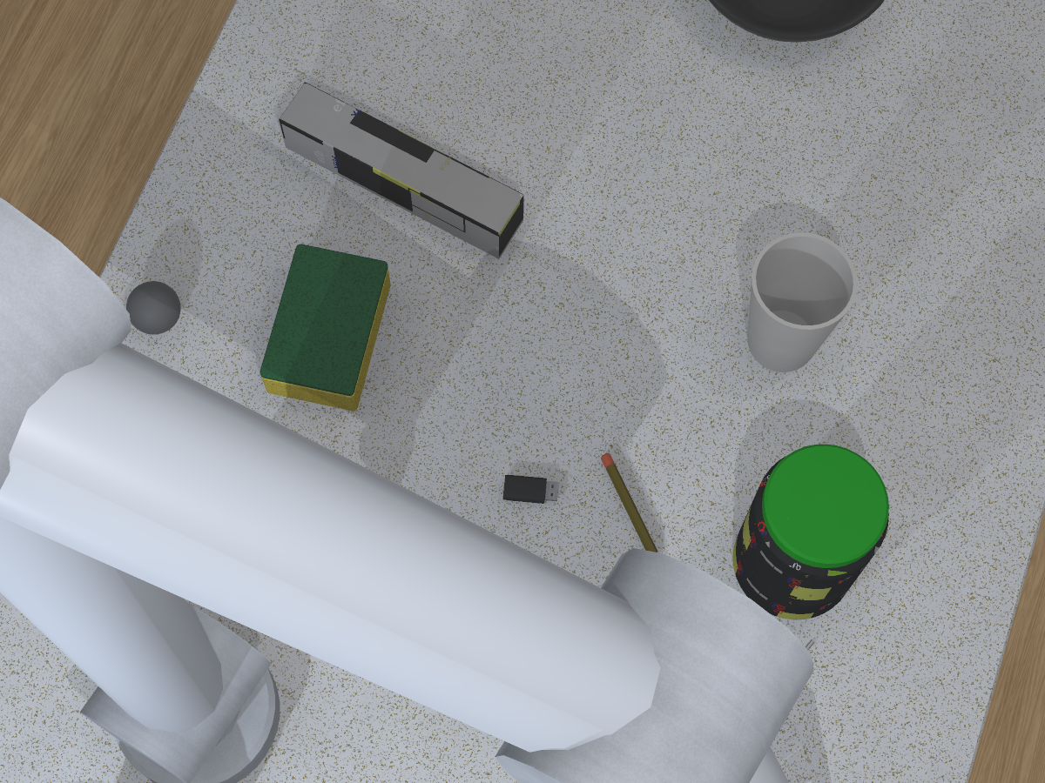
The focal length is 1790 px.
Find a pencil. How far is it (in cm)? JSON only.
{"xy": [628, 503], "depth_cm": 129.3}
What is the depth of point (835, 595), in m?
1.21
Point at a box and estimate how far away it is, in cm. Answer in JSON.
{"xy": [402, 170], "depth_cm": 134.1}
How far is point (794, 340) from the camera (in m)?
1.25
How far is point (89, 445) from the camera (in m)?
0.53
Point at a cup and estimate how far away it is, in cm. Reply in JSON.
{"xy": [798, 296], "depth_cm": 132.6}
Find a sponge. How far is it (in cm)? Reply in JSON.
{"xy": [326, 327], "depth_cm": 130.4}
